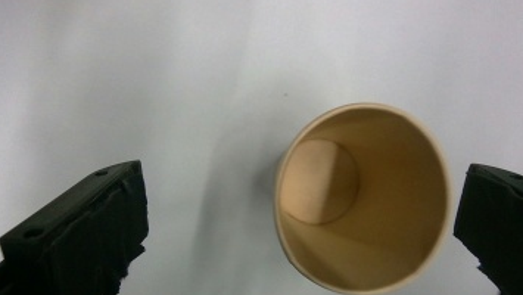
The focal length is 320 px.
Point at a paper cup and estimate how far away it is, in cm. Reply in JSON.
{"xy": [363, 185], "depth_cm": 19.6}
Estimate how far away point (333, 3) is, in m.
0.200
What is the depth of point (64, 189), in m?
0.185
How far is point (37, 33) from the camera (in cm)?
18.0
